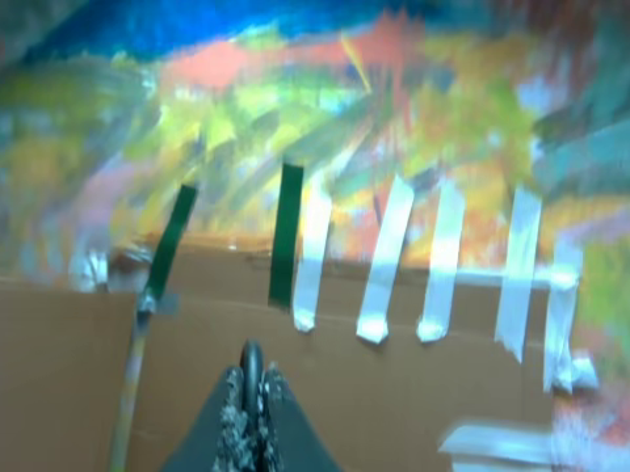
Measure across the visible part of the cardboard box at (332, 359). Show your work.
Actual size: about 79.0 cm
Opposite edges: (145, 359), (541, 359)
Apparent size = 541 - 145 = 396 px
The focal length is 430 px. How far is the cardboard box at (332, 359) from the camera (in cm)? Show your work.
Distance from the camera = focal length * actual size / apparent size = 430 * 79.0 / 396 = 85.8 cm
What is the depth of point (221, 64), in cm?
91.4
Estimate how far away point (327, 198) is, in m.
0.843
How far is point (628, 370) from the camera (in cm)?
74.7
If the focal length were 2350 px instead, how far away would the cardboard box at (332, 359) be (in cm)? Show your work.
Distance from the camera = focal length * actual size / apparent size = 2350 * 79.0 / 396 = 468.8 cm
